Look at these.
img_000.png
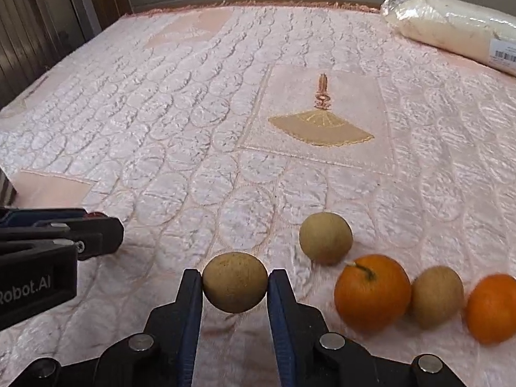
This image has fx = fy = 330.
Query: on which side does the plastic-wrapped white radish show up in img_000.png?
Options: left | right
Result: right
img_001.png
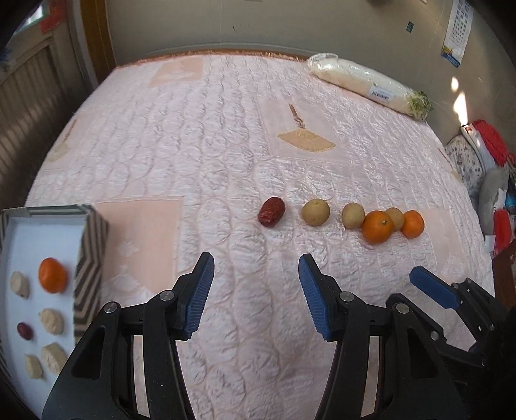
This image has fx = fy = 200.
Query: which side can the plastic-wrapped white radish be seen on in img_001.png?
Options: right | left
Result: right
